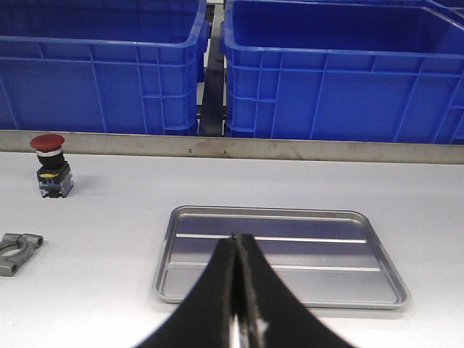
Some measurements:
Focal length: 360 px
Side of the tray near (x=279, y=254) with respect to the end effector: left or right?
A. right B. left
A
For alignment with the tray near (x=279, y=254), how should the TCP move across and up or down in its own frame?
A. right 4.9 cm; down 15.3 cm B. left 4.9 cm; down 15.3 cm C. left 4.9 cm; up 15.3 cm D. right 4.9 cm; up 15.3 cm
A
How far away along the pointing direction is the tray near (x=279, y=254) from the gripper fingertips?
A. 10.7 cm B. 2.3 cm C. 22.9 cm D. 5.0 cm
C
